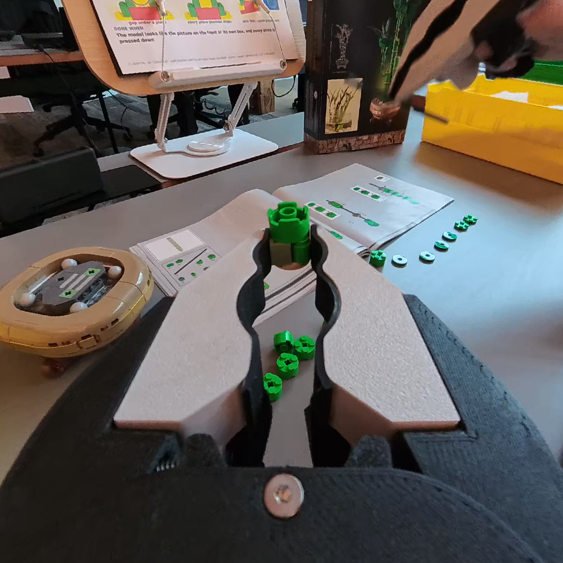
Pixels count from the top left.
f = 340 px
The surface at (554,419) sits 22.5 cm from the camera.
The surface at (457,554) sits 4.6 cm from the camera.
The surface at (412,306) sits 9.0 cm from the camera.
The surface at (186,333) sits 8.5 cm from the camera.
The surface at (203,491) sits 5.3 cm from the camera.
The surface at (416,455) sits 6.0 cm from the camera.
